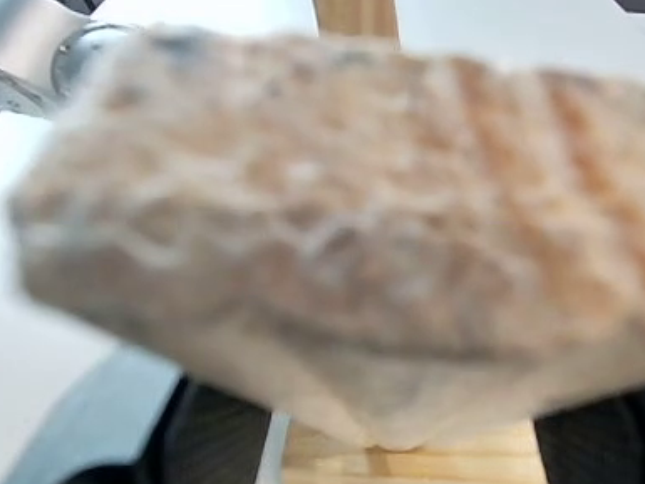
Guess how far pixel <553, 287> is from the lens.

5.1 centimeters

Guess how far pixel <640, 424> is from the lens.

5.7 centimeters

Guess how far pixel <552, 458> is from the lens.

8.3 centimeters

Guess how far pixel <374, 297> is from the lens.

5.1 centimeters

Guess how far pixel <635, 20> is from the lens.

63.4 centimeters

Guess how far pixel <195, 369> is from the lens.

6.3 centimeters

